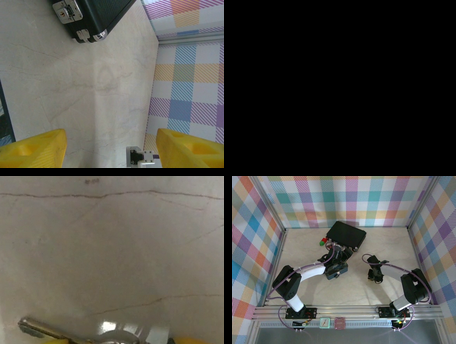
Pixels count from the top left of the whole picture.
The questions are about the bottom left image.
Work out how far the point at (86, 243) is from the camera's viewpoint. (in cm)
approx. 8.3 cm
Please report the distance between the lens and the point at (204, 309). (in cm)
approx. 8.8 cm
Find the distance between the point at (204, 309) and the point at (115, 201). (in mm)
approx. 40 mm
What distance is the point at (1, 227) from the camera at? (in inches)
approx. 3.3 in
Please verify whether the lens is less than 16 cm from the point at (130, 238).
yes
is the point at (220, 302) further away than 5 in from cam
no
